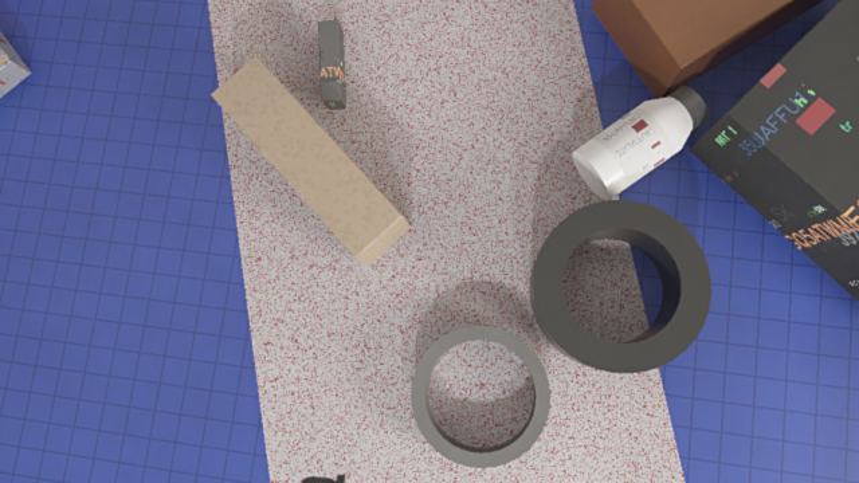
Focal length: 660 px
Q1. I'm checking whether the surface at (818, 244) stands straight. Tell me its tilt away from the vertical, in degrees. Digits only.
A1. 0

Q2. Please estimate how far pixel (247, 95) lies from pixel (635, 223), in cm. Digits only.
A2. 29

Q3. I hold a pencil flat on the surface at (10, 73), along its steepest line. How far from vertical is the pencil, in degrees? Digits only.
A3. 1

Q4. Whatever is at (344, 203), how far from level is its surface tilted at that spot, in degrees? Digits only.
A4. 0

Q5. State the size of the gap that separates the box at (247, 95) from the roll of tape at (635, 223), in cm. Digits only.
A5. 10

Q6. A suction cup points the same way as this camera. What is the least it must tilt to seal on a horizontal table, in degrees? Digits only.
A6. 10

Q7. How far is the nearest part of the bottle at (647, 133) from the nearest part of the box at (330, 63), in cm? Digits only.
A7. 18

